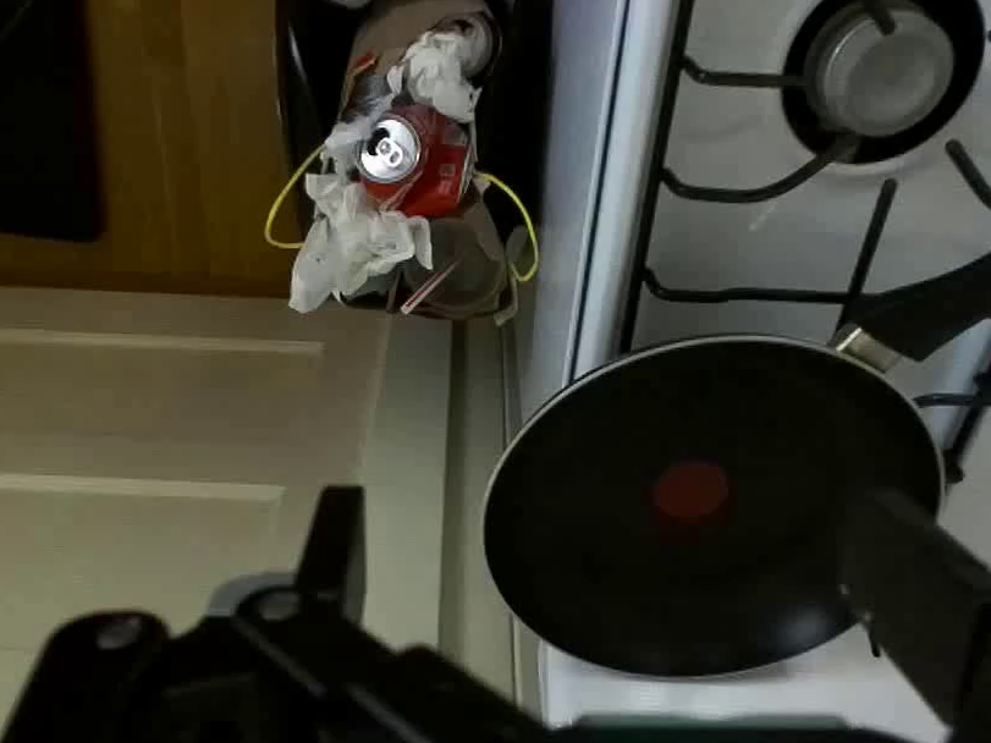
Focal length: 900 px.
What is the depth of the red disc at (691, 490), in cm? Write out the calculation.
Real size ≈ 4.8 cm
Opposite edges: (655, 506), (726, 476)
Size in pixels = sqrt((726 - 655)^2 + (506 - 476)^2) = 77 px
Depth = focal length * real size / size in pixels = 900 * 4.8 / 77 = 56.1 cm
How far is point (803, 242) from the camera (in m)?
0.522
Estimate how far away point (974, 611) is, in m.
0.124
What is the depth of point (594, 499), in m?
0.563
